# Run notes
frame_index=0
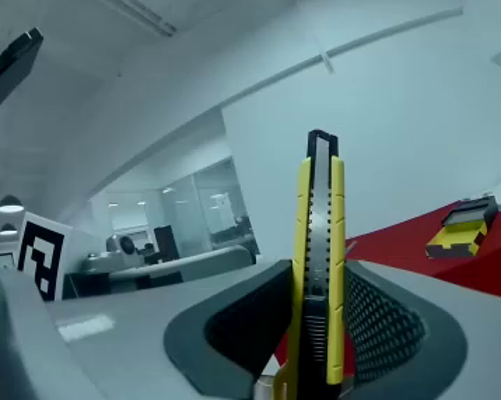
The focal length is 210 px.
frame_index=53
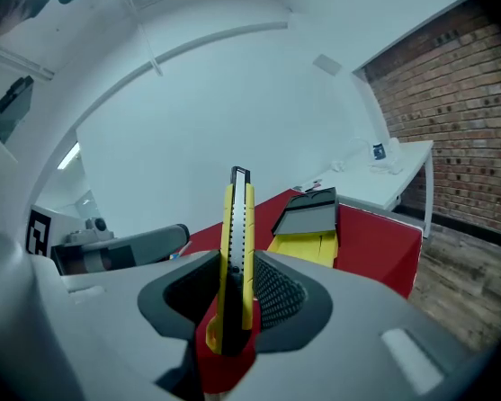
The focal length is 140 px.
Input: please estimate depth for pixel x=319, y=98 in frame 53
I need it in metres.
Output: around 0.91 m
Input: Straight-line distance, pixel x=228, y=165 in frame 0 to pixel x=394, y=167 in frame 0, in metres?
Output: around 2.09 m
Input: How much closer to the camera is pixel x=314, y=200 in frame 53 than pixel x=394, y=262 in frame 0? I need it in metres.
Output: 0.28 m
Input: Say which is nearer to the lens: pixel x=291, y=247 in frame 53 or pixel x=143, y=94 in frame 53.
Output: pixel x=291, y=247 in frame 53
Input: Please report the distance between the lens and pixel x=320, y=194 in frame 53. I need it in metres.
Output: around 0.53 m
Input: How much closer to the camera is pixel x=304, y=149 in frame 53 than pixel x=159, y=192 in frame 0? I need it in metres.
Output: 2.91 m
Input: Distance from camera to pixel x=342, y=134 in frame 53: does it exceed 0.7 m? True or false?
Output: true
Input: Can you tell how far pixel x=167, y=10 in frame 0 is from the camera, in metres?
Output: around 2.01 m
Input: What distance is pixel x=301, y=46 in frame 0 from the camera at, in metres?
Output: around 1.55 m
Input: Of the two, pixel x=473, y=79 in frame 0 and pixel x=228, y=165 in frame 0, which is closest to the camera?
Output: pixel x=473, y=79 in frame 0
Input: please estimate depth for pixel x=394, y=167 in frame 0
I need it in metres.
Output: around 1.26 m
